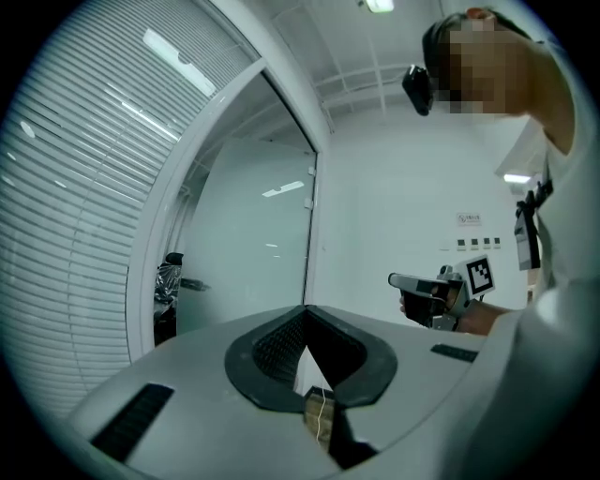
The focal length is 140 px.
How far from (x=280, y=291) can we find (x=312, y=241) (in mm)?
461

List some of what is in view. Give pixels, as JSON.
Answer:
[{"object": "wall label", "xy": [469, 220]}]

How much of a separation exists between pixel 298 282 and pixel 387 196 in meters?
1.05

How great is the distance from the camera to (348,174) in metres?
1.37

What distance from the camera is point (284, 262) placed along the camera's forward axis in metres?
0.83

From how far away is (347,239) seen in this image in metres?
1.19

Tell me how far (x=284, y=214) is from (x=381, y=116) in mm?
1952

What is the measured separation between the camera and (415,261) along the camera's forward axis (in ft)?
2.91

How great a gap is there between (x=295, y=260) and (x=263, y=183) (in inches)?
20.32

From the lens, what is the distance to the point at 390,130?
4.182 ft

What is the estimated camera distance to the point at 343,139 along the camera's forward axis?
5.097 ft

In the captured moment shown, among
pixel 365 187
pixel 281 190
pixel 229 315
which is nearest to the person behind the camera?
pixel 229 315

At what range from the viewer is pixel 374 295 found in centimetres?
96.3

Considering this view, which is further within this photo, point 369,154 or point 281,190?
point 369,154

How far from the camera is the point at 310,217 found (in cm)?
112.5

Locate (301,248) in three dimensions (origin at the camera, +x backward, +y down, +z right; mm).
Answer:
(-989, 78, -2)

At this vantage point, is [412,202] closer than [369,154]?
Yes

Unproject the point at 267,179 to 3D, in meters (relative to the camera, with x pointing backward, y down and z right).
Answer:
(-0.743, -0.324, -0.189)
